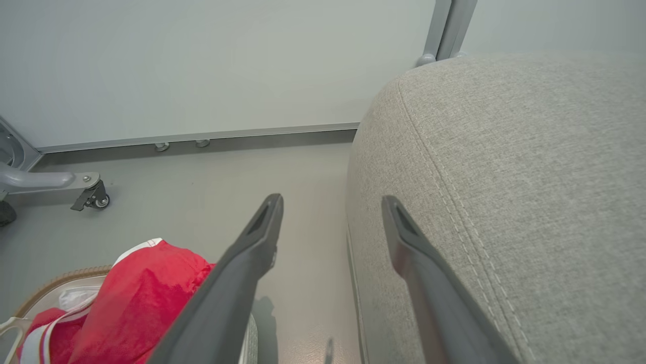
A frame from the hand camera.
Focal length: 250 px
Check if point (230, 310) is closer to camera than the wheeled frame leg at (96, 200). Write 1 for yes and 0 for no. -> 1
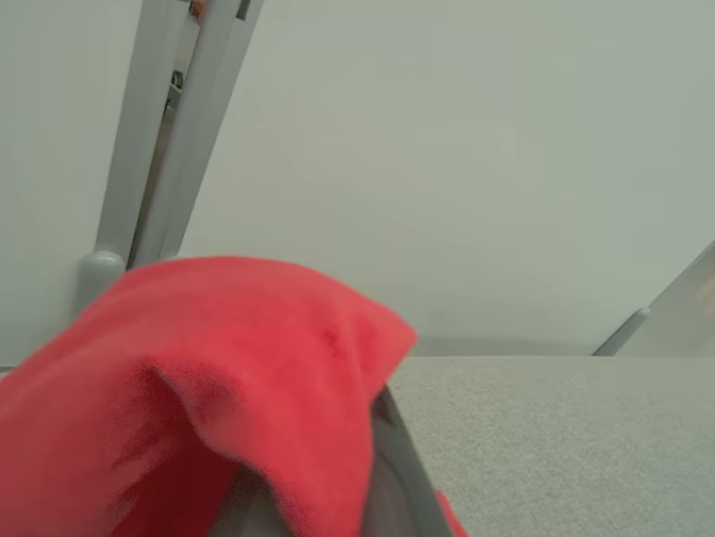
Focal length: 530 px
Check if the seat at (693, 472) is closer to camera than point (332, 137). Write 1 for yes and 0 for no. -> 1
